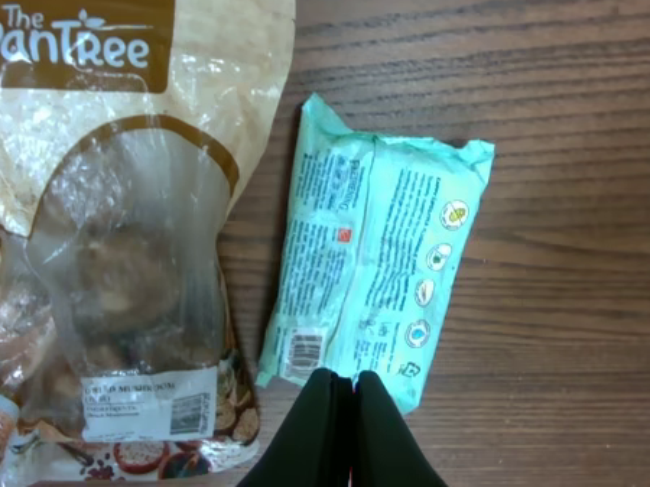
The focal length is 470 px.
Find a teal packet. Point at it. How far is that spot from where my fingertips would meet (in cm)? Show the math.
Where the fingertips would meet: pixel (337, 394), depth ≈ 9.5 cm
Teal packet: pixel (387, 190), depth ≈ 18.4 cm
Ahead = object depth − fingertip depth = 18.4 − 9.5 = 8.9 cm
Right of the fingertips ≈ 1.9 cm
Down from the fingertips ≈ -4.9 cm
Distance = √(ahead² + right² + down²) = √(8.9² + 1.9² + (-4.9)²) = 10.3 cm
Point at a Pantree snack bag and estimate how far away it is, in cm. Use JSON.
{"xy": [83, 81], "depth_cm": 15.7}
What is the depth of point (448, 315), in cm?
22.7
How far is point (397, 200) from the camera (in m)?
0.19
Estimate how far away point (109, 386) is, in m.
0.17
